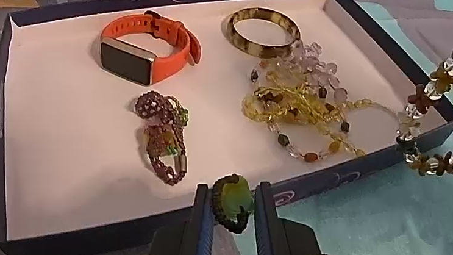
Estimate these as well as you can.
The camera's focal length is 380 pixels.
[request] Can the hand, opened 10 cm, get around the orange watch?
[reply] yes
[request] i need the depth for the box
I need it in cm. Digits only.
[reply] 18.9
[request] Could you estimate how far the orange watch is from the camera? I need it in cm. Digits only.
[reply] 24.1
